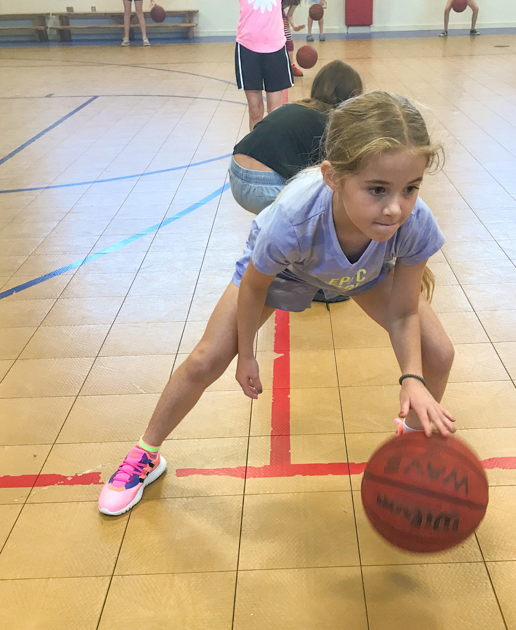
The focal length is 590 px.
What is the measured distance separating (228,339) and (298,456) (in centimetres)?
59

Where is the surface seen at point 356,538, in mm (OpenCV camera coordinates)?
(313, 710, 1878)

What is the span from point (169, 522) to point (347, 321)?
1.45 meters

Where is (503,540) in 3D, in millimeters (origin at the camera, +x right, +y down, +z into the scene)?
(763, 701, 1833)

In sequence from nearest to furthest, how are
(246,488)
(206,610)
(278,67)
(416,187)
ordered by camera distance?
(416,187) < (206,610) < (246,488) < (278,67)

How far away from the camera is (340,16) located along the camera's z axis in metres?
13.8

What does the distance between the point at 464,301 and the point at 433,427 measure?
122cm

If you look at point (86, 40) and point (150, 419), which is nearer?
point (150, 419)

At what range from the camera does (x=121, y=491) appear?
2020 millimetres

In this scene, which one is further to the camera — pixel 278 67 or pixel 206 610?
pixel 278 67

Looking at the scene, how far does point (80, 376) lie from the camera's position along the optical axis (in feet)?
8.87

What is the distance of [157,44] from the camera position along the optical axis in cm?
1335

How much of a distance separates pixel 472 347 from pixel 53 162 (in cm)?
454

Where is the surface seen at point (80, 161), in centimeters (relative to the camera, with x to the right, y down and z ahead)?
(-173, -150, 575)

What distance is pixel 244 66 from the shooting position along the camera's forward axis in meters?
5.10

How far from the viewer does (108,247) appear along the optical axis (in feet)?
13.0

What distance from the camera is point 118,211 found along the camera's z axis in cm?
455

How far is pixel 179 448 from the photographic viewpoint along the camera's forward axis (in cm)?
229

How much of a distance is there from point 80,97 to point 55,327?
656 centimetres

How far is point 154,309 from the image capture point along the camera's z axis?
3221 millimetres

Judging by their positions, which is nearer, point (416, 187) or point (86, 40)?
point (416, 187)

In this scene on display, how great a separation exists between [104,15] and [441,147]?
14.2 meters

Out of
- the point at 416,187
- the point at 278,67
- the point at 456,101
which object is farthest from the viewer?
the point at 456,101
